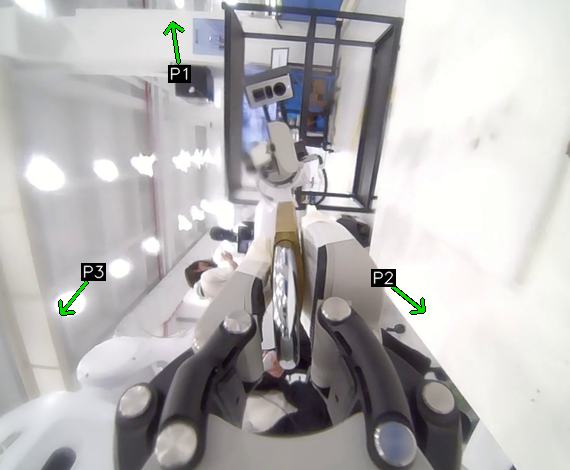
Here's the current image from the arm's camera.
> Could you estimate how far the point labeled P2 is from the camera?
roughly 0.376 m
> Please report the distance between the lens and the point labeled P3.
roughly 4.149 m
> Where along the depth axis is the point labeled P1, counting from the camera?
roughly 3.588 m
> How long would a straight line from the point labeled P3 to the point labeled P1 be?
roughly 4.179 m
